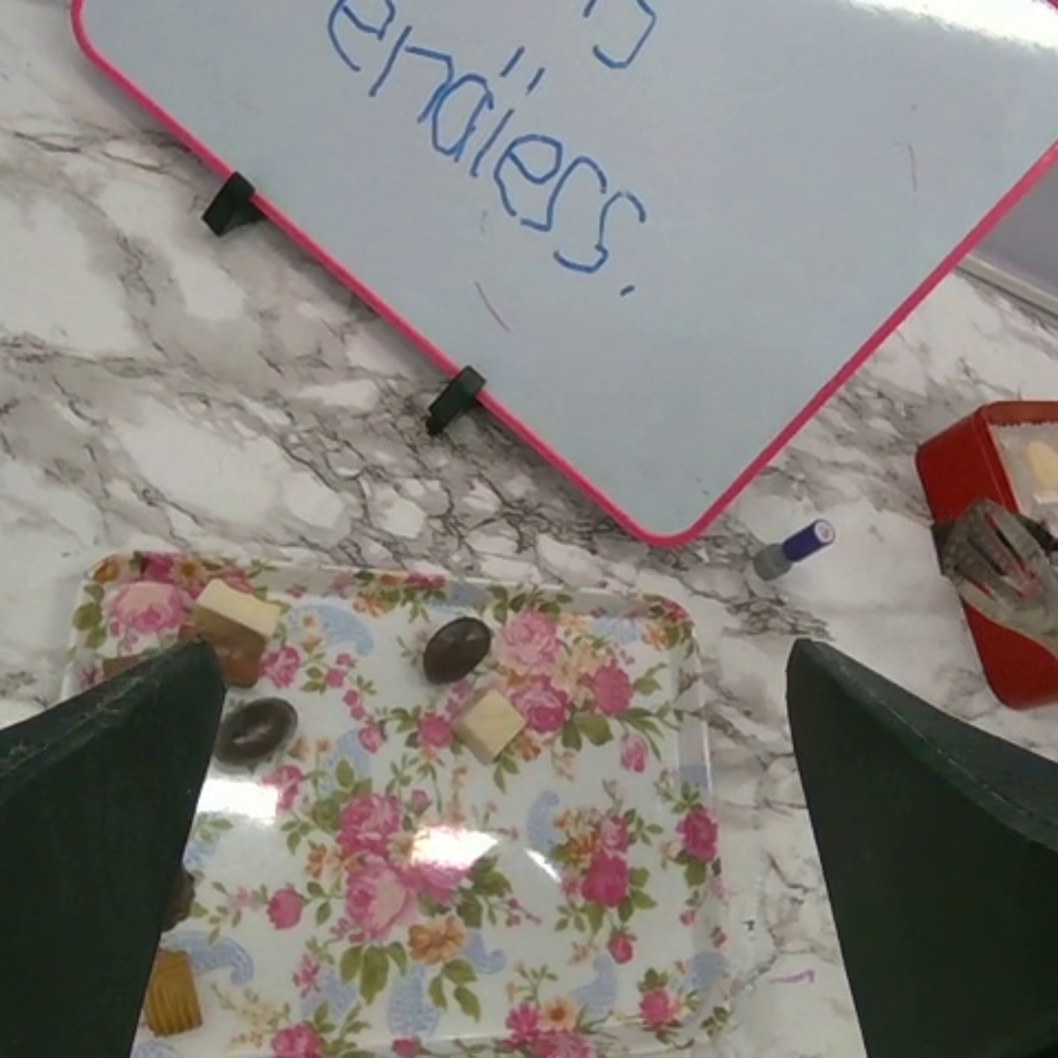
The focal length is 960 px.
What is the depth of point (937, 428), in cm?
64.6
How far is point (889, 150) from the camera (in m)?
0.423
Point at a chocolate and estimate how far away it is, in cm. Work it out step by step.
Location: (457, 651)
Endpoints: (427, 678), (483, 622)
Apparent span = sqrt((483 - 427)^2 + (678 - 622)^2) = 79 px
True span ≈ 3.7 cm
Distance from the camera = focal length * true span / apparent span = 960 * 3.7 / 79 = 45.0 cm
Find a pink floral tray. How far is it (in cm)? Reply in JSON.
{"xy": [457, 904], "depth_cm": 42.1}
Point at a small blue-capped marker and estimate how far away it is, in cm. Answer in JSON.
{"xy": [814, 538], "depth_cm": 50.7}
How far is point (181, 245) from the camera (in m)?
0.490
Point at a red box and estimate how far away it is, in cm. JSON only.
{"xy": [955, 461], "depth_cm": 59.7}
